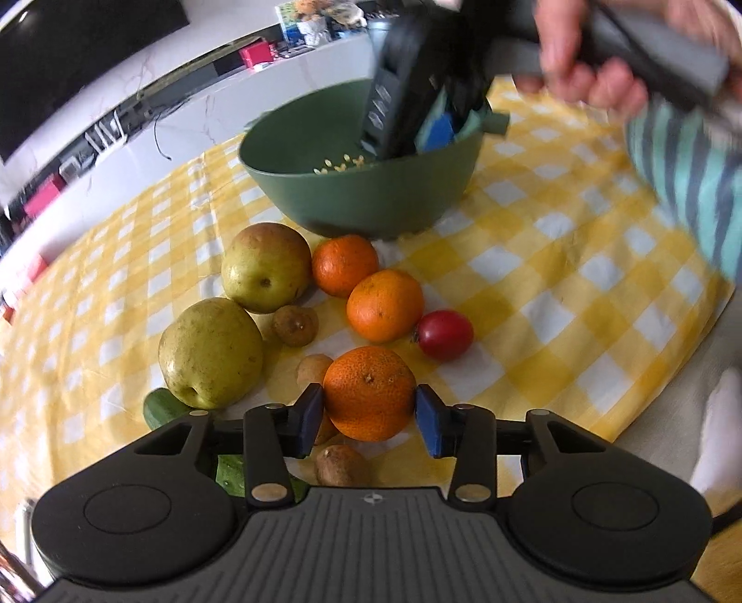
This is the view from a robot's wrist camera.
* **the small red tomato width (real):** 1.2 inches.
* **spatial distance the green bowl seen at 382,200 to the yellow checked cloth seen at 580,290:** 5.7 inches.
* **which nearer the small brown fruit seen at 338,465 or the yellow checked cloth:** The small brown fruit.
